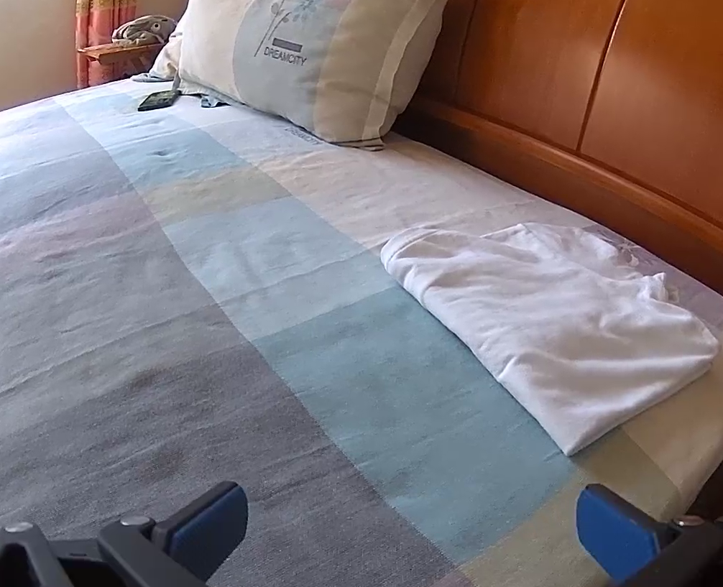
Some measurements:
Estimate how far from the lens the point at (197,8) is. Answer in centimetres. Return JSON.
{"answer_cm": 100.6}

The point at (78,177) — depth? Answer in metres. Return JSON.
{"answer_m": 0.697}

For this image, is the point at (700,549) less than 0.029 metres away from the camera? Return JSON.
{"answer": false}

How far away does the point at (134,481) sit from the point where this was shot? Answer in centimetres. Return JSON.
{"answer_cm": 29.8}

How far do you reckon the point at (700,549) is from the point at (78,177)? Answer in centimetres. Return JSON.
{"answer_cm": 81.5}

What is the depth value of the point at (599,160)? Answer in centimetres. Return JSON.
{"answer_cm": 67.2}

